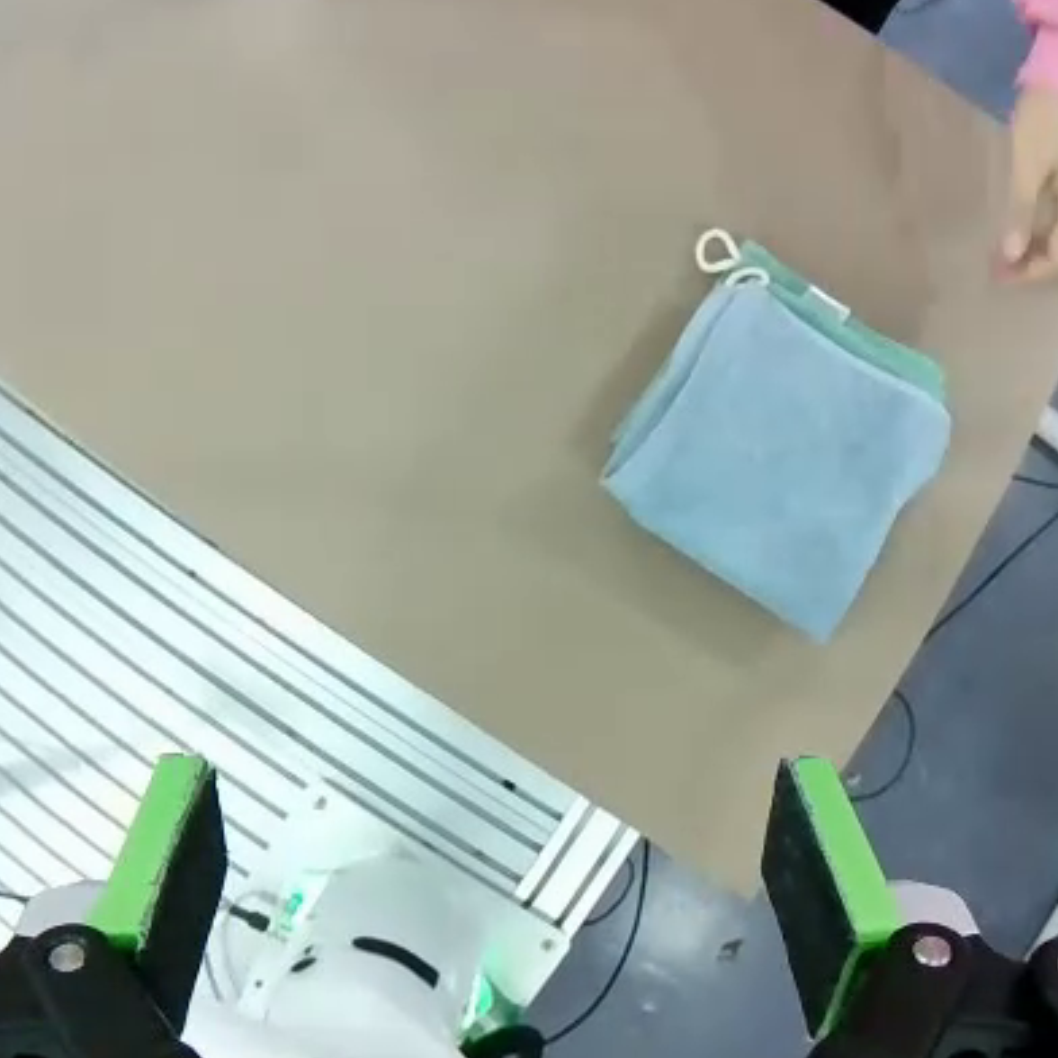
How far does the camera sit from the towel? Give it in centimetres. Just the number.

59.1

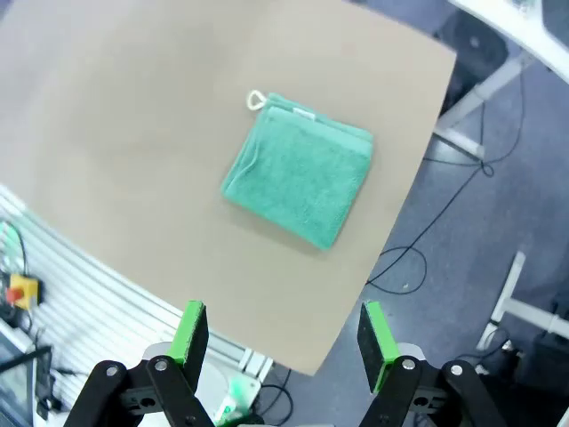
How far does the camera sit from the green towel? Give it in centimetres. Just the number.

45.3

